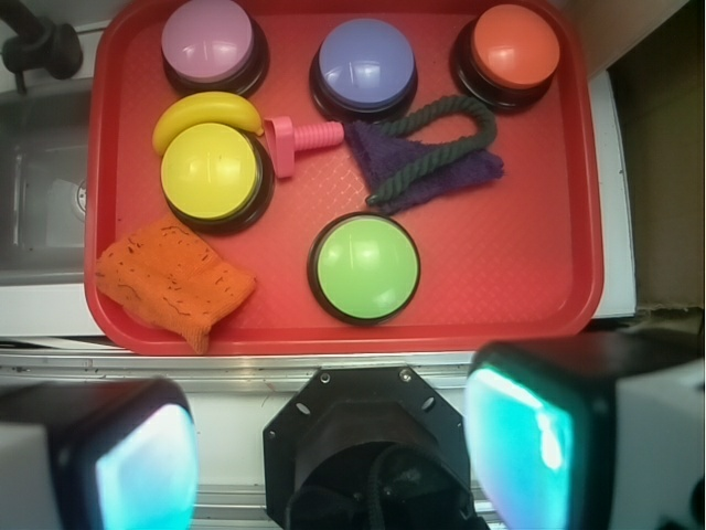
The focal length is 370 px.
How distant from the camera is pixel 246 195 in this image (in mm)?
255

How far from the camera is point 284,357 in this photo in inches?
11.07

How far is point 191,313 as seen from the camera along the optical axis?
235 mm

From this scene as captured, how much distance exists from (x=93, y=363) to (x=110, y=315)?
0.154 ft

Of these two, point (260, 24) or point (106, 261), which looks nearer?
point (106, 261)

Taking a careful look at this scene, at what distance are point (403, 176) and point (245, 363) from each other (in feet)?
0.61

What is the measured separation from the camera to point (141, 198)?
0.29 metres

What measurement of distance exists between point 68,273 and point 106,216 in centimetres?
5.8

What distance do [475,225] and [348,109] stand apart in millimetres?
136

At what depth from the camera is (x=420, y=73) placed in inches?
11.70

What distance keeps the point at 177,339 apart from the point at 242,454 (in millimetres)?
104

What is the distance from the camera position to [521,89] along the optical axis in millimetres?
281

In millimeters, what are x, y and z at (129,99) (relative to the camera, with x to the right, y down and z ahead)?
(-172, -142, 292)

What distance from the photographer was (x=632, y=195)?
0.969 ft

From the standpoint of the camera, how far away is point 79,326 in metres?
0.28

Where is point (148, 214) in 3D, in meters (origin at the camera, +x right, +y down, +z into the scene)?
(-0.150, -0.044, 0.287)

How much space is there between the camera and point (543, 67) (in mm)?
273

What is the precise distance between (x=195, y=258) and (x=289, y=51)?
0.19 meters

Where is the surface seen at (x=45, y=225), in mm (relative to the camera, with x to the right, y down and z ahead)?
(-248, -38, 295)
